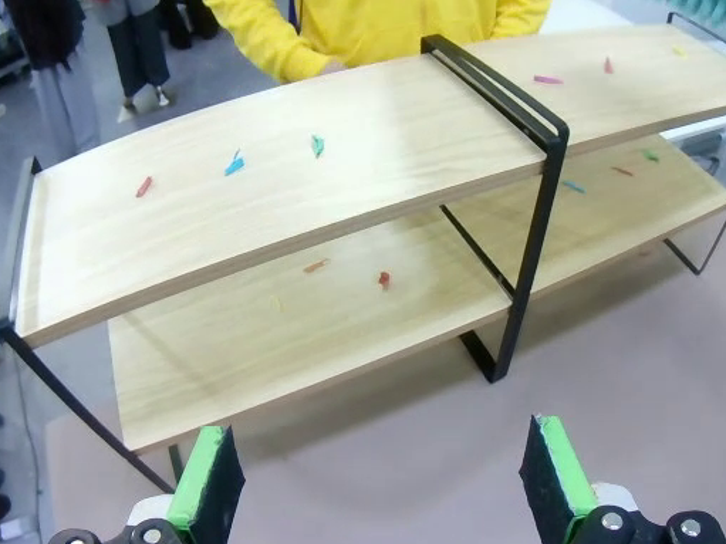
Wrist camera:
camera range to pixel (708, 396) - 57.0 centimetres
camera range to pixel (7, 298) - 28.9 centimetres
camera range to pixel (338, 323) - 50.0 centimetres
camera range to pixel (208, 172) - 37.8 centimetres
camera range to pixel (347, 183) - 35.6 centimetres
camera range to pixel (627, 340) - 64.0 centimetres
